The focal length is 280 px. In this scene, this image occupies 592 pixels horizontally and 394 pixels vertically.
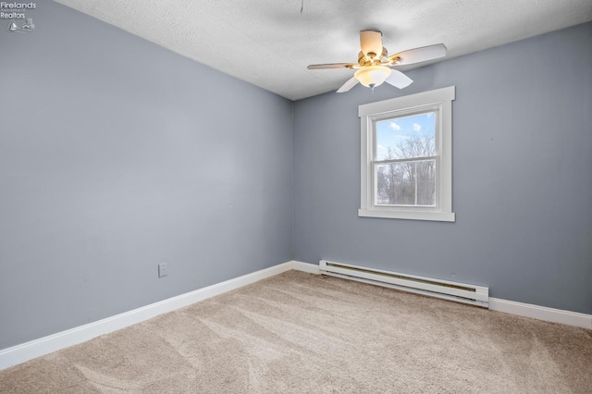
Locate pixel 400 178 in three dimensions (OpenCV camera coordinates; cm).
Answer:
(128, -22, 346)

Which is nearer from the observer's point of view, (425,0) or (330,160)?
(425,0)

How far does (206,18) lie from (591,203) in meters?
3.53

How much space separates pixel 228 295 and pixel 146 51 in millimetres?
2606

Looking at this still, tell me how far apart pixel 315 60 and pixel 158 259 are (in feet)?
8.47

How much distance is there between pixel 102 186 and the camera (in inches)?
92.7

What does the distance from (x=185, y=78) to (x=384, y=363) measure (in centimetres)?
311

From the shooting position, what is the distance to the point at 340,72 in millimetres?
3312

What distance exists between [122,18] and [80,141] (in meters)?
1.06

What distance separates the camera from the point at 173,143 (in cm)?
286

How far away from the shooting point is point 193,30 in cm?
249

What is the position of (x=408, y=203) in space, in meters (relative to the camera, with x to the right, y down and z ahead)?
(1.34, 0.07, 3.41)

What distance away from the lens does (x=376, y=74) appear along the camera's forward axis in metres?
2.37

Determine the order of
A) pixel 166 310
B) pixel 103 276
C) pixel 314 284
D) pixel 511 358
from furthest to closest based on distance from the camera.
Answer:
pixel 314 284 → pixel 166 310 → pixel 103 276 → pixel 511 358

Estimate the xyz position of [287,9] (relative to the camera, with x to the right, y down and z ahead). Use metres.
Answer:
(-0.07, -1.44, 2.19)

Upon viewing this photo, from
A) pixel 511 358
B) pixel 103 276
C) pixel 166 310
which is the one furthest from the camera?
pixel 166 310

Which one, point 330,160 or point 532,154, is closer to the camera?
point 532,154

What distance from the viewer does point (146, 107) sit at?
104 inches

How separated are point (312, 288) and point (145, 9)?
10.3 feet

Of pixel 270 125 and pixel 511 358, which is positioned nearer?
pixel 511 358

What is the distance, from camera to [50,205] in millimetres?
2084

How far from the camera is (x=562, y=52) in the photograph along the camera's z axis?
8.18 feet

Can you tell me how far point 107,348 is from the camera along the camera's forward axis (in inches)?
83.7
